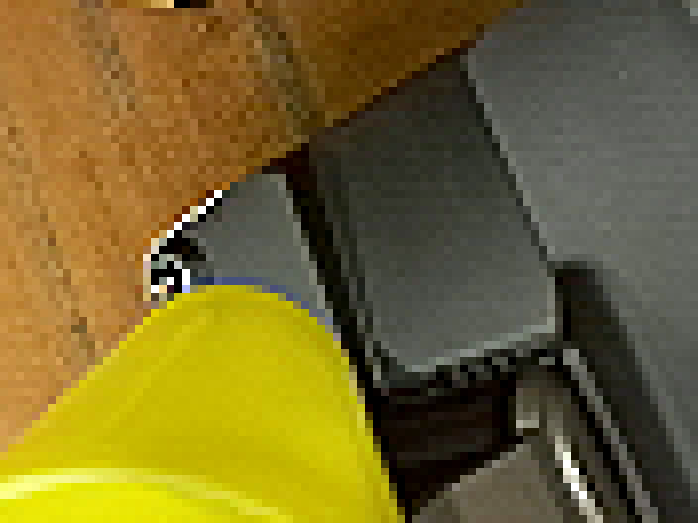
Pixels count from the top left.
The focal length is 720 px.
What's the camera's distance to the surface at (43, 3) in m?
Approx. 1.161 m.

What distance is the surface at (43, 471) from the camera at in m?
Approx. 0.095 m.

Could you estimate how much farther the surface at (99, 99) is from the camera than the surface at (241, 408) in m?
Approx. 1.016 m.

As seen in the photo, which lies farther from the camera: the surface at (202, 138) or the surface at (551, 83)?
The surface at (202, 138).

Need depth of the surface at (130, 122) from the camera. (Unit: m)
Approx. 1.106 m.

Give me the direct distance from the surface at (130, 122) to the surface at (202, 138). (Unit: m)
Approx. 0.155 m.

